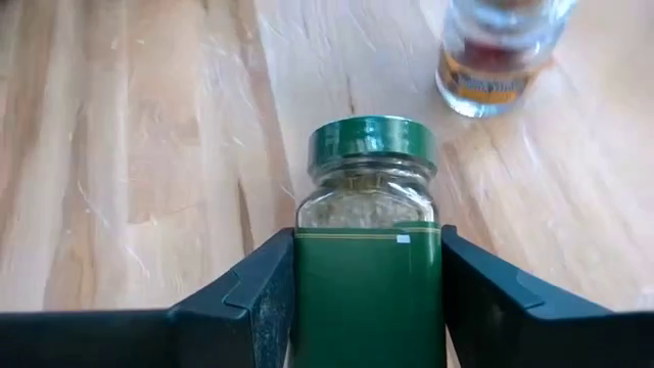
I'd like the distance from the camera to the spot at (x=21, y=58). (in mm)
roughly 229 millimeters

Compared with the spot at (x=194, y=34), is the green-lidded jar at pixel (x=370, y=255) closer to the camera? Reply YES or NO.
YES

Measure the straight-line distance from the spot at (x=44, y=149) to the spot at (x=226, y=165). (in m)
roughly 0.122 meters

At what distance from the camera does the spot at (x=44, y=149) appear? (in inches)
roughly 7.7 inches

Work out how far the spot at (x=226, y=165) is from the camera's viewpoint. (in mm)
roughly 166 millimeters

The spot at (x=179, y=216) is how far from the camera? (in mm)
roughly 161 millimeters

